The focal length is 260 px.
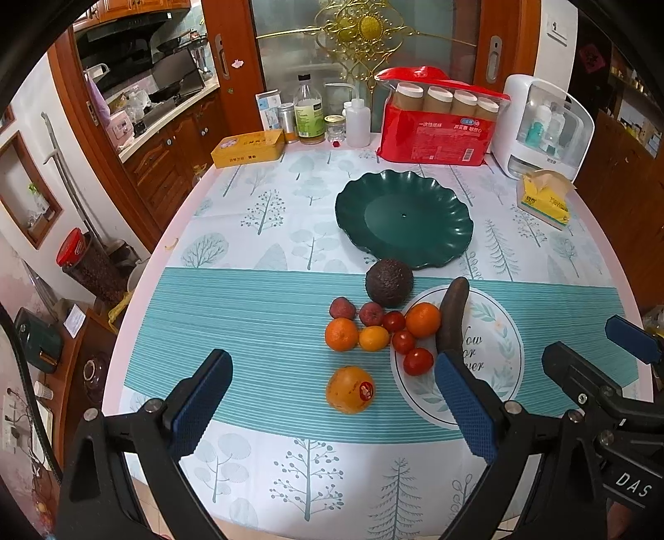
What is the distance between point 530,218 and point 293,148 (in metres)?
0.606

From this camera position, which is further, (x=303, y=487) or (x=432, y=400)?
(x=432, y=400)

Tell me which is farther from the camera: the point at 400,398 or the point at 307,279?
the point at 307,279

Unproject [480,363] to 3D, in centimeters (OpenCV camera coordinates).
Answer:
(19.5, 10.6, 28.0)

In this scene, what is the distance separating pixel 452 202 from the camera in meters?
0.423

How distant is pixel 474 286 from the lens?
13.58 inches

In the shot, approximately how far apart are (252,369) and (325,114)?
0.634 m

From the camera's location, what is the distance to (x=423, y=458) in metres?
0.225

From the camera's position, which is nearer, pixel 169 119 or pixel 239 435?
pixel 239 435

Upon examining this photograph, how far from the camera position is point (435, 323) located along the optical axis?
0.932ft

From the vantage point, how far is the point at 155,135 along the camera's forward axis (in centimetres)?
101.4

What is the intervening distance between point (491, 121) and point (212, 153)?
685mm

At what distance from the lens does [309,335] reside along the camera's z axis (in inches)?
12.62

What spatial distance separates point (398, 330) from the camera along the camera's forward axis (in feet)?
0.986

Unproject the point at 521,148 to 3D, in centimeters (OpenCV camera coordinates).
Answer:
(45.3, -31.7, 41.7)

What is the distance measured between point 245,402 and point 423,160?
59.4cm

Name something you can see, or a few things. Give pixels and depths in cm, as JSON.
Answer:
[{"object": "orange", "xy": [351, 389], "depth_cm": 23.0}, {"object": "table", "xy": [257, 233], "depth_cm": 42.8}, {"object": "dark banana", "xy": [452, 318], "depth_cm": 28.6}, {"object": "avocado", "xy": [389, 283], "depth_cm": 29.9}, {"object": "empty green plate", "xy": [452, 233], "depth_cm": 39.0}]

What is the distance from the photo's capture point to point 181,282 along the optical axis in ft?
1.249
